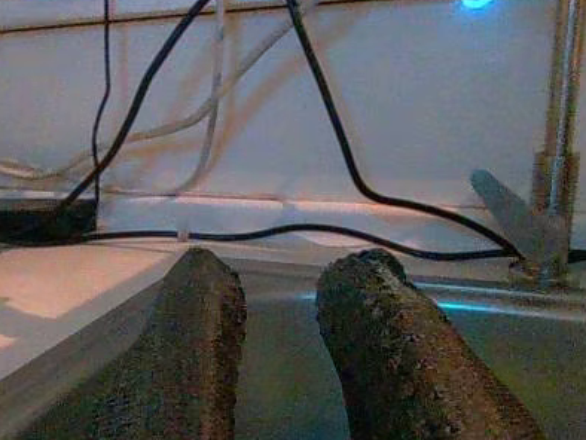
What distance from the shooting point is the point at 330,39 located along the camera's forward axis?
0.465 meters

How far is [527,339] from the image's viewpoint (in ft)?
1.273

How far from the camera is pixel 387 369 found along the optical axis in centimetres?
7.5

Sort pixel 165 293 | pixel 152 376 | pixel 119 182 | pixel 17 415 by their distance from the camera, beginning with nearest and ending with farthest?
pixel 152 376
pixel 165 293
pixel 17 415
pixel 119 182

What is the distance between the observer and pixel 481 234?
1.505 feet

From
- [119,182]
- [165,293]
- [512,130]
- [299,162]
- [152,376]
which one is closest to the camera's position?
[152,376]

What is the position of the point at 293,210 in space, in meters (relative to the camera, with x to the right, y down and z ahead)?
(0.000, -0.008, 0.517)

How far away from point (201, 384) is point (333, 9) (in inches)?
17.04

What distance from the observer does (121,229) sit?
564 millimetres

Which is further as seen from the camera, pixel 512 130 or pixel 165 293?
pixel 512 130

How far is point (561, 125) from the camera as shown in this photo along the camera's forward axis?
15.64 inches

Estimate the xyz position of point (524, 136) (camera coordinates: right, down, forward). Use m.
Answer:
(0.162, -0.059, 0.435)

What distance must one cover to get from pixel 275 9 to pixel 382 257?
0.415m

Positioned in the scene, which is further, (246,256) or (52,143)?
(52,143)

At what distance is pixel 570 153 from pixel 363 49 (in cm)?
16.3

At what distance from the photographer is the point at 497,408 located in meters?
0.067

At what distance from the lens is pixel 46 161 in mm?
582

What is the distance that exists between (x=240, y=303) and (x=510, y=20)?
1.277 ft

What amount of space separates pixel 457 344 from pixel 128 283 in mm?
396

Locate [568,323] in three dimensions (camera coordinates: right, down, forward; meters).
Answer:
(0.169, 0.064, 0.379)

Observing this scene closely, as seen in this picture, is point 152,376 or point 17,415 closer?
point 152,376

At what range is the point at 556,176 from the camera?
403 millimetres

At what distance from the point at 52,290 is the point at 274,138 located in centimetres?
21.5
